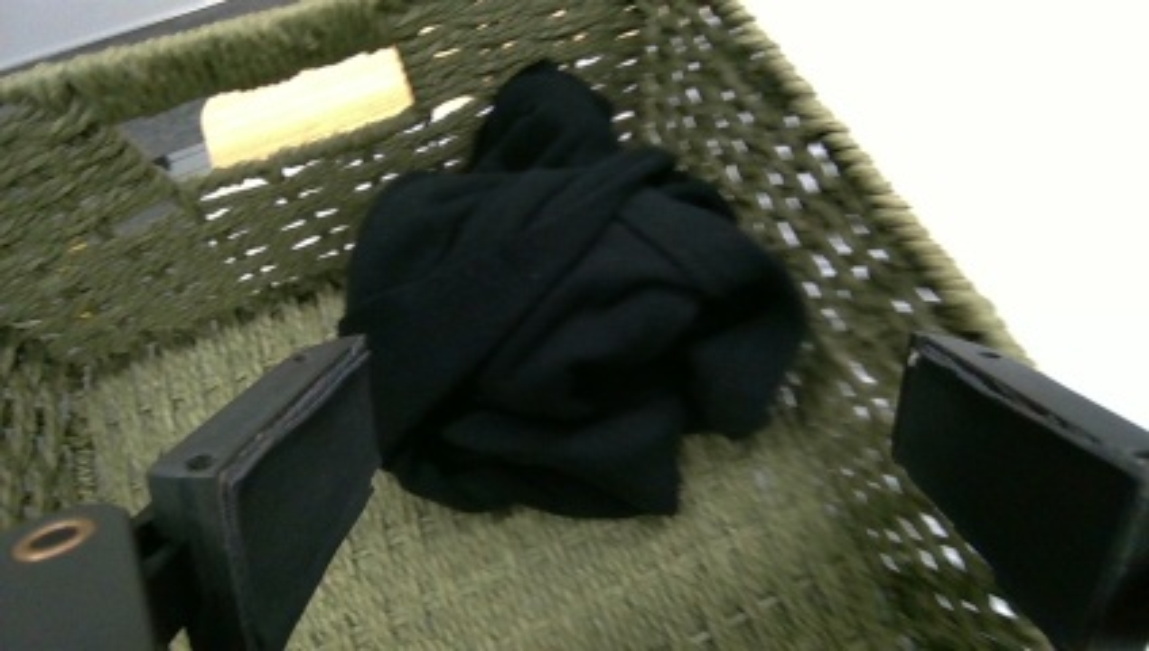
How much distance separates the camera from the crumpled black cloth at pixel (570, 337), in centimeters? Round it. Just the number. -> 14
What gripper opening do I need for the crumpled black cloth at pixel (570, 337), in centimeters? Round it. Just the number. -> 12
